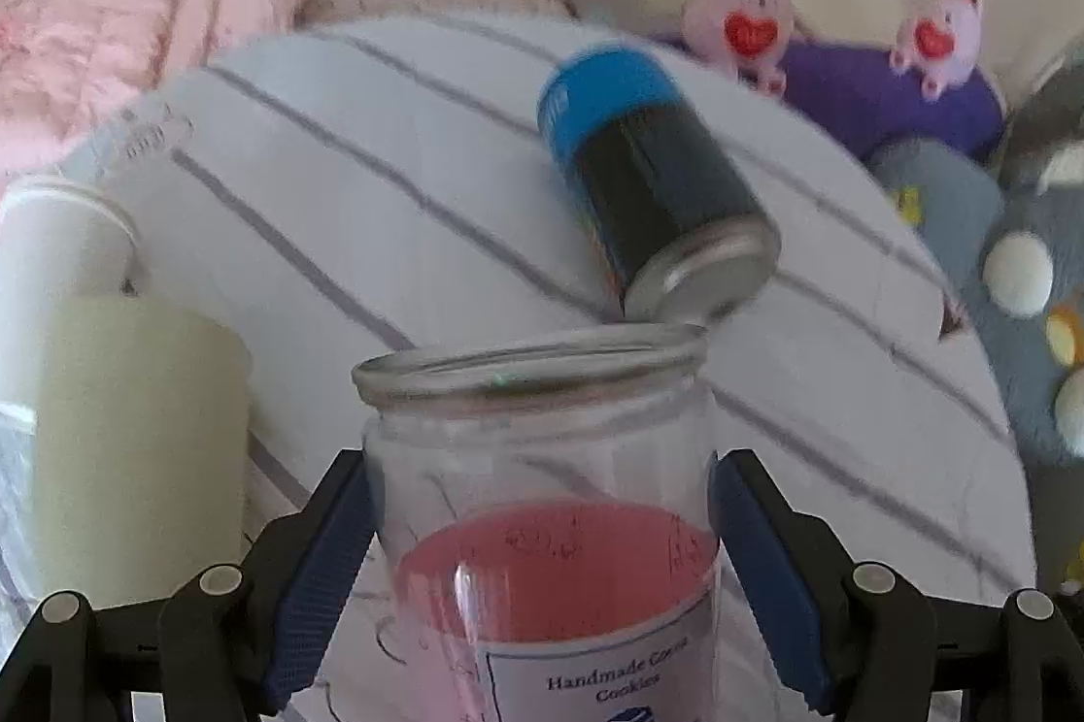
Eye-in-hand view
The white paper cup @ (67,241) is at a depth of 0.175 meters.
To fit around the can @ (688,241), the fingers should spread 0.059 meters.
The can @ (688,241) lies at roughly 0.187 meters from the camera.
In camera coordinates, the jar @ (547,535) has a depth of 0.086 meters.
